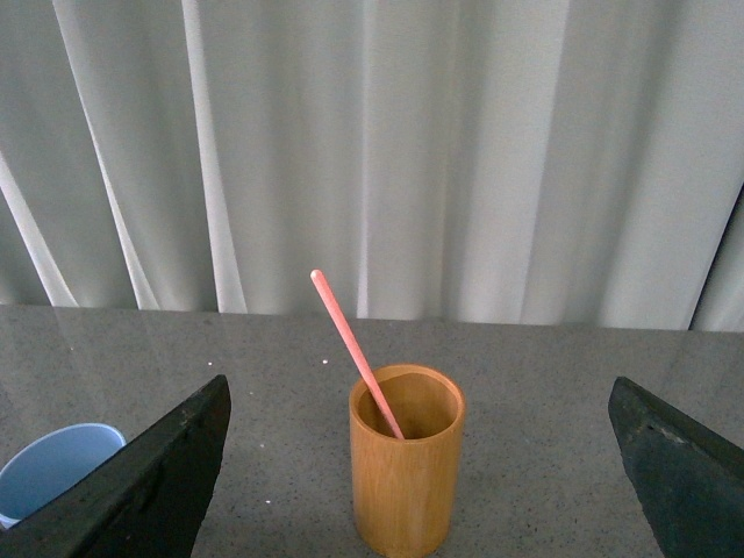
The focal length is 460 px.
- gripper centering move for the blue cup at (55,462): 9.4 inches left, 8.1 inches down.
- axial distance tip to the blue cup at (55,462): 5.8 inches.
